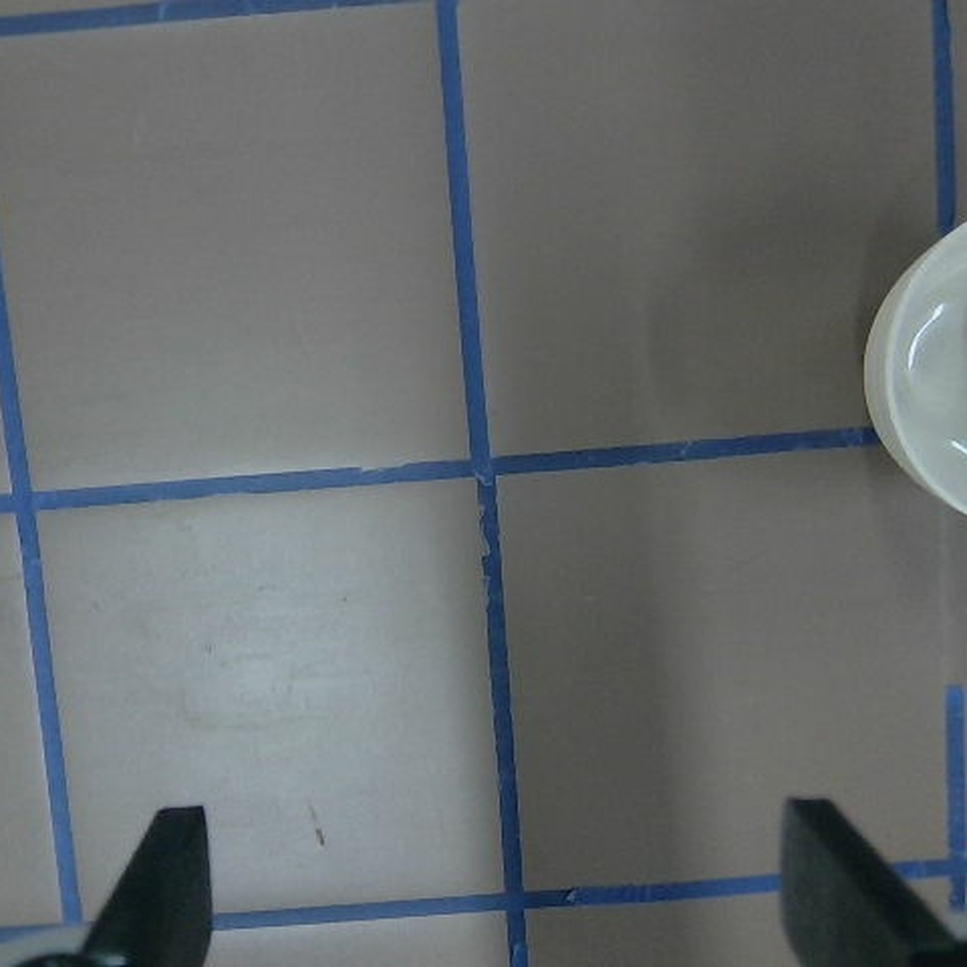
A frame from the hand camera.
How much more forward travel do the fingers need to be level with the off-white bowl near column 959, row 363 (m)? ~0.325 m
The off-white bowl, relative to the gripper: left side or right side? right
In the gripper frame, where vertically is the off-white bowl compared with the gripper's line of pointing (m)? up: 0.084 m
